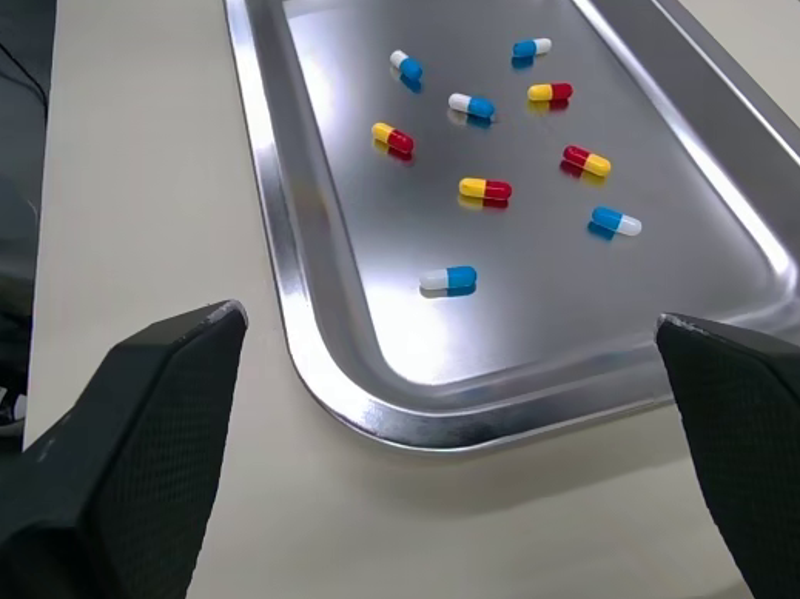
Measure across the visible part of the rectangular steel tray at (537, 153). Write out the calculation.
Physical size ≈ 20.3 cm
Edge pixels: (263, 206), (776, 107)
Size in the image = √((776 − 263)² + (206 − 107)²) = 522 px
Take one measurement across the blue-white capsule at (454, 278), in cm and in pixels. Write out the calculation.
Physical size ≈ 1.9 cm
Edge pixels: (421, 278), (475, 278)
Size in the image = 475 − 421 = 54 px
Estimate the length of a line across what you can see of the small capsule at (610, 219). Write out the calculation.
Physical size ≈ 1.9 cm
Edge pixels: (592, 213), (640, 230)
Size in the image = √((640 − 592)² + (230 − 213)²) = 51 px
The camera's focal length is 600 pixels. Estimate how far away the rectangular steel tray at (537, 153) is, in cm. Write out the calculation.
Depth = focal length × physical size ÷ size in the image = 600 × 20.3 ÷ 522 = 23.3 cm
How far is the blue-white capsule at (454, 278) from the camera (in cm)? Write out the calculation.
Depth = focal length × physical size ÷ size in the image = 600 × 1.9 ÷ 54 = 21.1 cm
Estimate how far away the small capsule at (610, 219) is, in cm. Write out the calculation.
Depth = focal length × physical size ÷ size in the image = 600 × 1.9 ÷ 51 = 22.4 cm
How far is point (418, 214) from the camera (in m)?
0.24
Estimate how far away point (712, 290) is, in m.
0.22
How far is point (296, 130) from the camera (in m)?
0.26
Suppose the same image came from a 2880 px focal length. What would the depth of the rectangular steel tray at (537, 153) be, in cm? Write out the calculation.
Depth = focal length × physical size ÷ size in the image = 2880 × 20.3 ÷ 522 = 112.0 cm
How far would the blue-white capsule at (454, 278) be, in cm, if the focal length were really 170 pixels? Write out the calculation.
Depth = focal length × physical size ÷ size in the image = 170 × 1.9 ÷ 54 = 6.0 cm
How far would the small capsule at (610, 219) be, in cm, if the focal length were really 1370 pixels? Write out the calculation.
Depth = focal length × physical size ÷ size in the image = 1370 × 1.9 ÷ 51 = 51.0 cm
